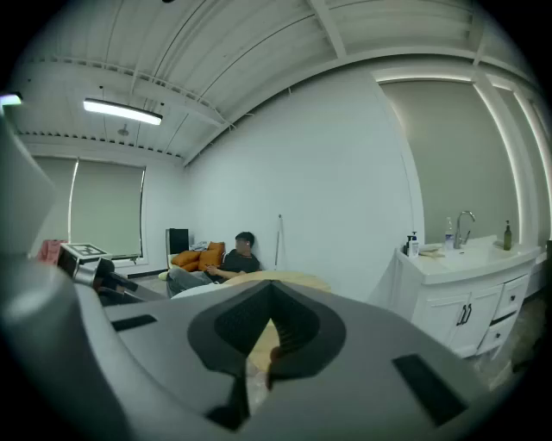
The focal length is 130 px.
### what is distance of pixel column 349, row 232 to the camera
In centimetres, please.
93.9

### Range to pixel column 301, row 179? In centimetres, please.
118.0

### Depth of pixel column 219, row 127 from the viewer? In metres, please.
1.743

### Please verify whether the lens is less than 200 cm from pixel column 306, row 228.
Yep

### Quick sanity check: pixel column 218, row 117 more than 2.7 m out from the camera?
Nope

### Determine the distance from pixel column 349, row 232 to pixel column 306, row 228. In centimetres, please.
36.7

